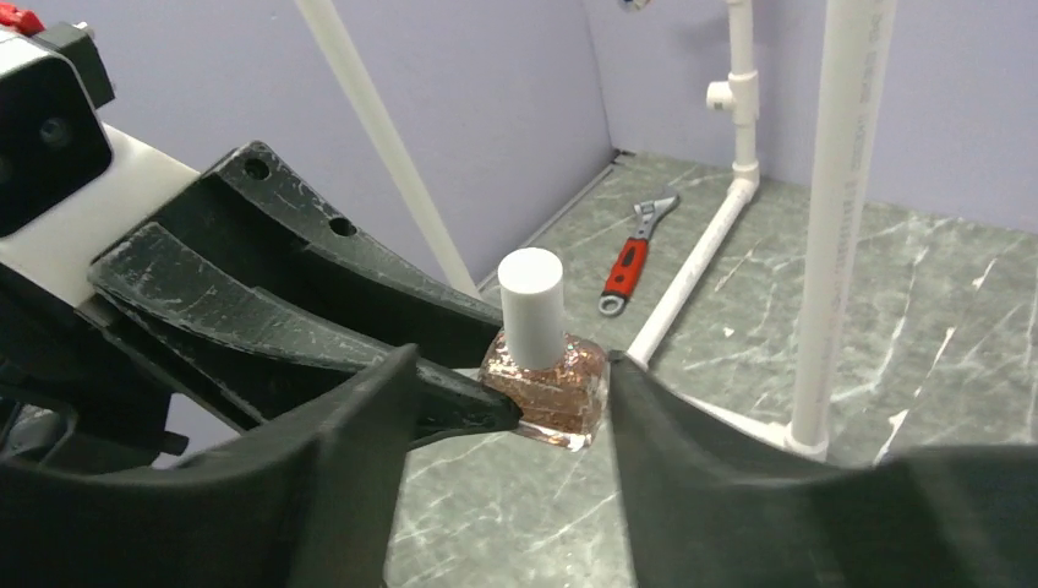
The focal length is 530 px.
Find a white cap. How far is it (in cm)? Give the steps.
Position in the image: (531, 266)
Endpoints: (502, 309), (563, 307)
Span in the image = sqrt((563 - 502)^2 + (309 - 307)^2) = 61 px
Real span: about 1.5 cm
Distance from the camera = focal length * real span / span in the image = 530 * 1.5 / 61 = 13.0 cm
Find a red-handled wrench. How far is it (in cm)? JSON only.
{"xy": [654, 208], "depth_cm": 77.0}
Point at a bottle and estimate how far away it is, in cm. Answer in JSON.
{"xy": [546, 366], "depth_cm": 14.6}
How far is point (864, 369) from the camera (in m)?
0.519
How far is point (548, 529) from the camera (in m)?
0.507
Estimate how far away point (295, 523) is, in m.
0.064
